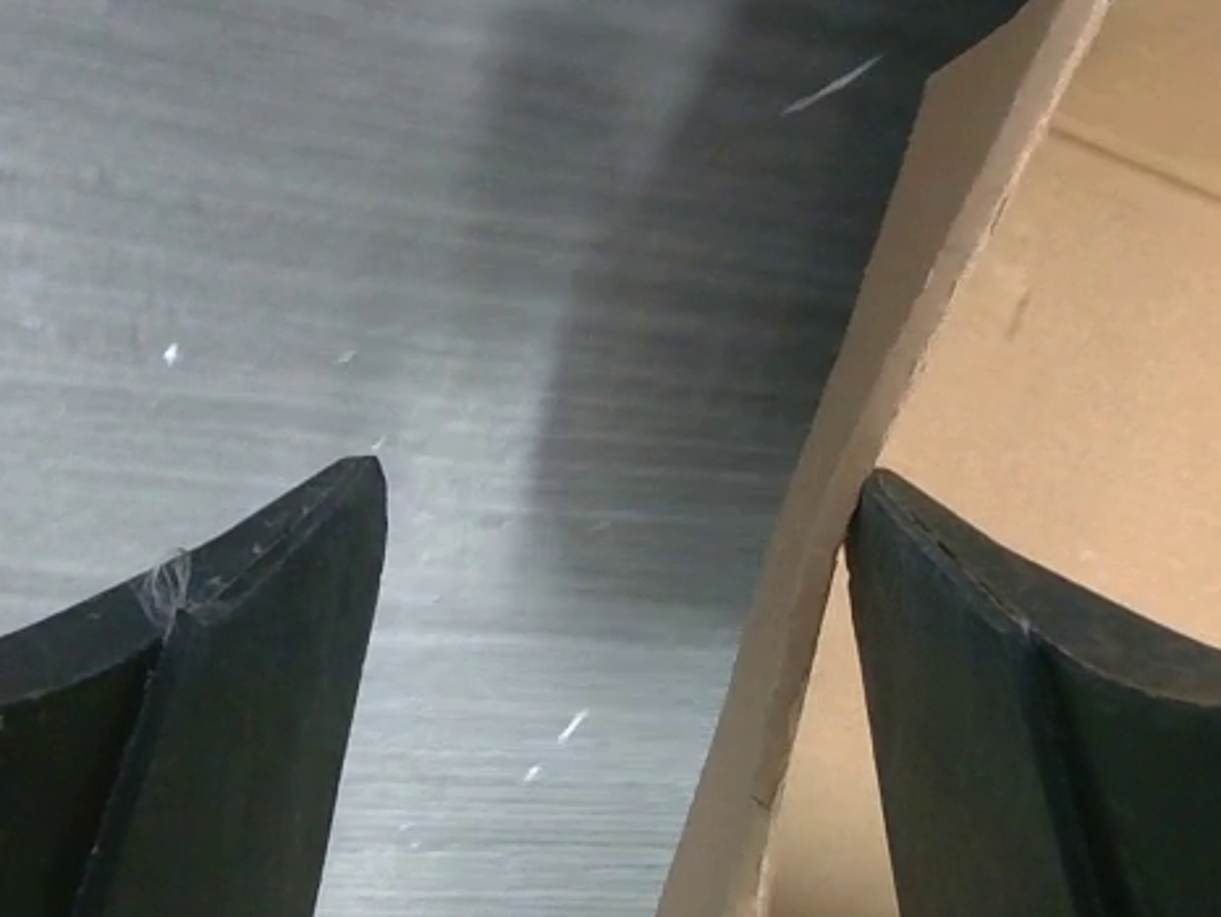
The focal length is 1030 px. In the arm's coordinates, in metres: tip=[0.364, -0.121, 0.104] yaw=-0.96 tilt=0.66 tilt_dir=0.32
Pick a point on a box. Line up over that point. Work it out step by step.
Box: at (1148, 336)
Spot straight below the gripper: (514, 328)
Error right in the image ≈ 0.126 m
Error up in the image ≈ 0.004 m
Image right, in the arm's axes = (cos(yaw), sin(yaw)) = (cos(-0.96), sin(-0.96)) = (0.574, -0.819)
Image up, in the arm's axes = (-sin(yaw), cos(yaw)) = (0.819, 0.574)
Move = error right × image right + error up × image up = 0.126 × (0.574, -0.819) + 0.004 × (0.819, 0.574) = (0.076, -0.101) m
Target = tip + move = (0.364, -0.121) + (0.076, -0.101) = (0.440, -0.222) m
Length of the move = √(0.076² + (-0.101)²) = 0.126 m
Already lined up (within 0.02 m)? 0.126 ≥ 0.02, so no
